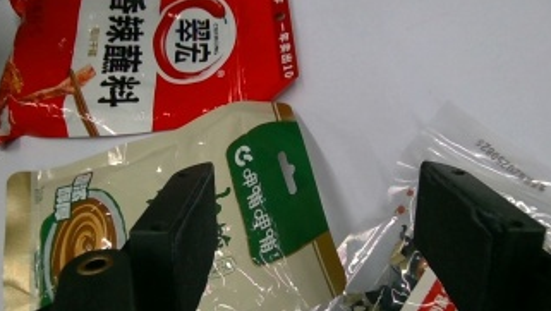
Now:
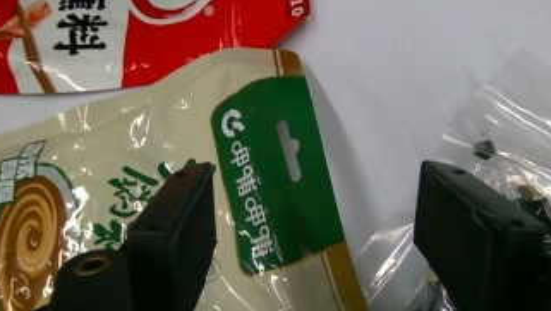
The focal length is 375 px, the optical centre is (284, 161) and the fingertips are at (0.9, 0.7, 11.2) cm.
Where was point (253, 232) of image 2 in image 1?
[261, 234]
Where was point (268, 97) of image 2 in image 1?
[270, 136]
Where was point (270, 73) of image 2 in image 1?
[271, 118]
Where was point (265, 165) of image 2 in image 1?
[269, 185]
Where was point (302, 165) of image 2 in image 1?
[297, 182]
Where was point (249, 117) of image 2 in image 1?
[256, 151]
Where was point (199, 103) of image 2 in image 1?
[216, 142]
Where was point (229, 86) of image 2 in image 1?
[240, 129]
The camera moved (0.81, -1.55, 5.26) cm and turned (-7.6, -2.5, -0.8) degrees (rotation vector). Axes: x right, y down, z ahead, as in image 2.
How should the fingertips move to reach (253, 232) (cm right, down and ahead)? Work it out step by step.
Same point in image 1: (261, 234)
Lens distortion: small
Corrected for the turn = (261, 234) rotated by (7.6, 2.5, 0.8) degrees = (277, 183)
Parallax in y = 183 - 232 = -49 px
Pixels from centre = 183 - 161 = 22 px
Depth = (focal length * move down - pixels from centre * move ahead) / parallax = (375 * (-1.55) - 22 * 5.26) / (-49) = (-581.25 - 115.72) / (-49) = -696.97 / (-49) = 14.2 cm
Right of the camera = (x - centre x) * depth / focal length = (253 - 284) * 14.2 / 375 = -1.2 cm
Down from the camera = (y - centre y) * depth / focal length = (232 - 161) * 14.2 / 375 = 2.7 cm
Offset = (right, down, depth) - fingertips = (-1.2, 2.7, 14.2) - (0.9, 0.7, 11.2) = (-2.1, 2.0, 3.0) cm
Would closing now pinch that exact spot? no
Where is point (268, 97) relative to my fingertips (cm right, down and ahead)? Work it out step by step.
Same point in image 1: (270, 136)
Lens distortion: small
Corrected for the turn = (270, 136) rotated by (7.6, 2.5, 0.8) degrees = (287, 85)
Parallax in x = 287 - 268 = 19 px
Pixels from centre = 287 - 284 = 3 px
Depth = (focal length * move right - pixels from centre * move ahead) / parallax = (375 * 0.81 - 3 * 5.26) / 19 = (303.75 - 15.78) / 19 = 287.97 / 19 = 15.2 cm
Right of the camera = (x - centre x) * depth / focal length = (268 - 284) * 15.2 / 375 = -0.6 cm
Down from the camera = (y - centre y) * depth / focal length = (97 - 161) * 15.2 / 375 = -2.6 cm
Offset = (right, down, depth) - fingertips = (-0.6, -2.6, 15.2) - (0.9, 0.7, 11.2) = (-1.5, -3.3, 4.0) cm
Would closing now pinch that exact spot? no
